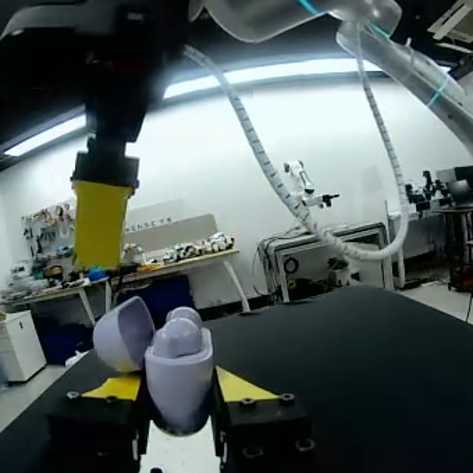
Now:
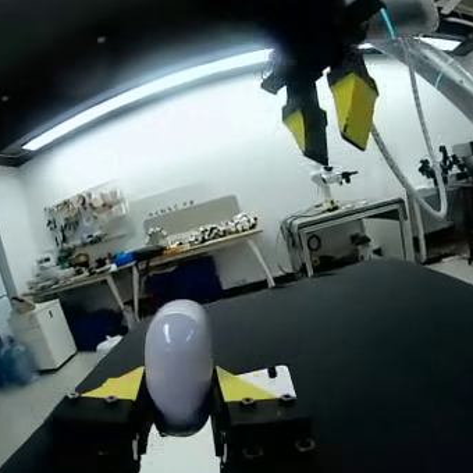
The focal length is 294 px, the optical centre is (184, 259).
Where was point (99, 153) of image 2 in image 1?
hidden
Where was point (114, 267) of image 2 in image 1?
[88, 281]
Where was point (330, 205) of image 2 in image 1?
[309, 228]
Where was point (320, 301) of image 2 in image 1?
[289, 332]
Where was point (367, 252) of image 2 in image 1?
[345, 276]
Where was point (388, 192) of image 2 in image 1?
[369, 216]
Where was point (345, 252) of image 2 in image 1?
[322, 276]
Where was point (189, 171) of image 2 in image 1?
[169, 188]
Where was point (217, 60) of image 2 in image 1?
[204, 77]
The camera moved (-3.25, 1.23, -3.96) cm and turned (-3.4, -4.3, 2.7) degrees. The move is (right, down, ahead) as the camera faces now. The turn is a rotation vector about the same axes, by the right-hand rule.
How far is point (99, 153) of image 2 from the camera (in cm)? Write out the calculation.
In image 1: hidden, so can't triangulate
Estimated depth ~ 331.1 cm
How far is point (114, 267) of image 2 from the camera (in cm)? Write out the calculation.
In image 1: (88, 281)
Lens distortion: small
Without the rotation = (88, 281) rotated by (3.4, 4.3, -2.7) degrees = (113, 267)
Parallax in x = 113 - 114 = -1 px, too small to triangulate
Estimated depth ~ 285.4 cm
